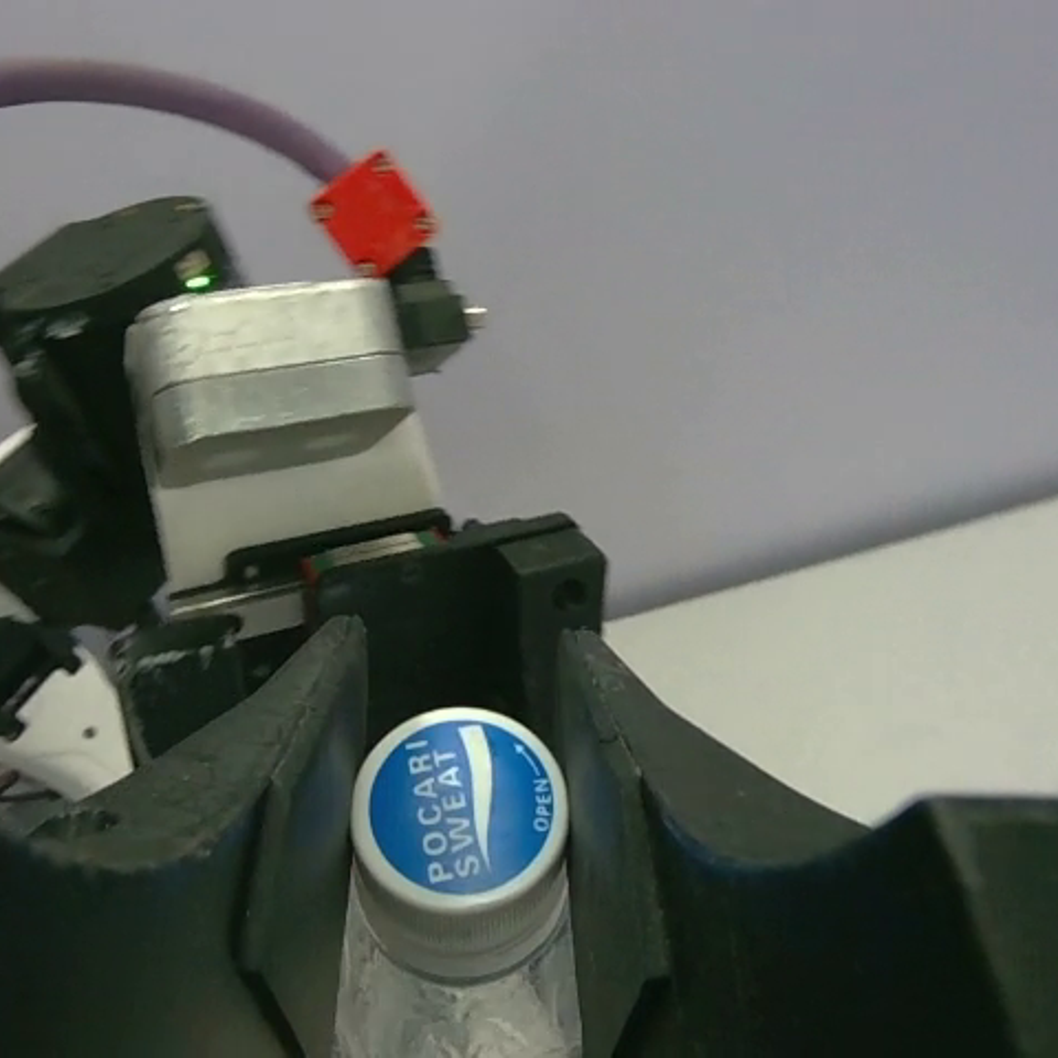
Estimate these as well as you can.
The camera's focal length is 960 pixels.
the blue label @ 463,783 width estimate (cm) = 2.4
